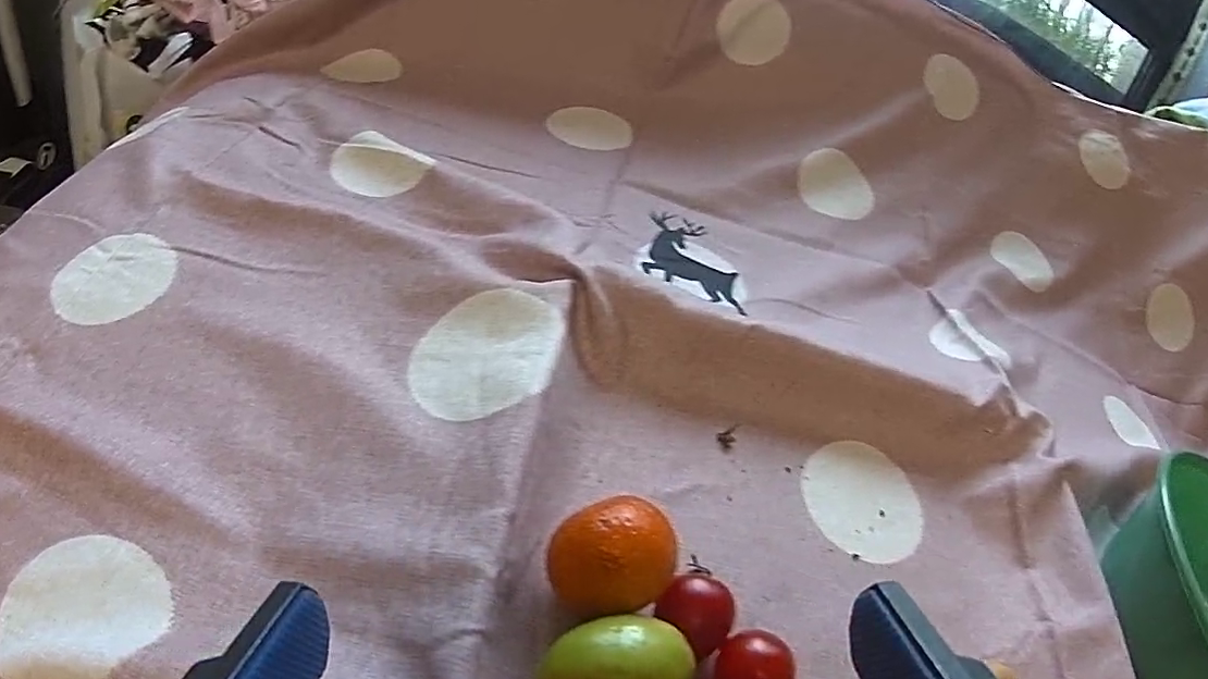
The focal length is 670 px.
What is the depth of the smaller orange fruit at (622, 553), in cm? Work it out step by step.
Actual span ≈ 4.2 cm
Endpoints: (546, 569), (677, 543)
Span in the image = √((677 − 546)² + (569 − 543)²) = 134 px
Distance from the camera = focal length × actual span ÷ span in the image = 670 × 4.2 ÷ 134 = 21.0 cm
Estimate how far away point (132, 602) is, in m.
0.168
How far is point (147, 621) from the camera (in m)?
0.165
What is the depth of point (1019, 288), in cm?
47.7
